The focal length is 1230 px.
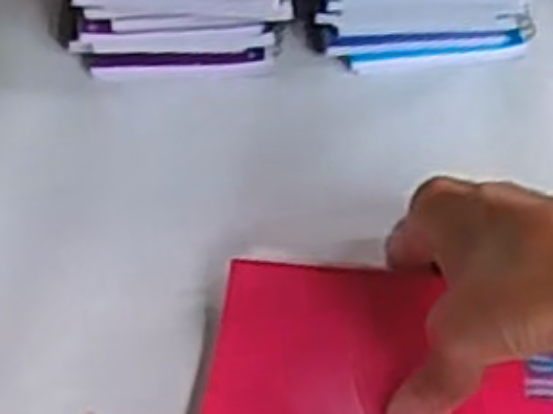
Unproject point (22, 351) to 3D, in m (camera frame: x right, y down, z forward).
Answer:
(-0.096, 0.055, 0.466)

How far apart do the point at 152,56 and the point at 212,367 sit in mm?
172

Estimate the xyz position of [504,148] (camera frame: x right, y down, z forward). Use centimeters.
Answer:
(9.8, -2.5, 53.5)

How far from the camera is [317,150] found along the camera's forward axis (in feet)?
1.754

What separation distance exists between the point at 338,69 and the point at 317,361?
168 millimetres

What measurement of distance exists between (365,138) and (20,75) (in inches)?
6.30

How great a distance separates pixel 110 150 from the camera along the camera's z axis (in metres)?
0.532

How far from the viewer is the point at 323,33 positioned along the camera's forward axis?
22.36 inches

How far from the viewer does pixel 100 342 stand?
47.2 centimetres

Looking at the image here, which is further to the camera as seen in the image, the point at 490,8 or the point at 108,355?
the point at 490,8

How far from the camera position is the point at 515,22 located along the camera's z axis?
563mm

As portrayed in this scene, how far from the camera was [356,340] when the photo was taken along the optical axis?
1.471ft

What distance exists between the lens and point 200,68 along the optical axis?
56.1 centimetres

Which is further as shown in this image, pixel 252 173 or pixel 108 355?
pixel 252 173

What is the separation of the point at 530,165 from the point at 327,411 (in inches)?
6.17

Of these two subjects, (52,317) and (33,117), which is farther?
(33,117)

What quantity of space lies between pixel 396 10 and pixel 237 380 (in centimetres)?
20.2

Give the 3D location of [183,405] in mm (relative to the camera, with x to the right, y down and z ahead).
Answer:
(-34, 71, 447)

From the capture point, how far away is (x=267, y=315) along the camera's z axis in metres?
0.455

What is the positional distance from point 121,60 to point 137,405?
18.2cm

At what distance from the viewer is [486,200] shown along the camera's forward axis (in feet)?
1.266
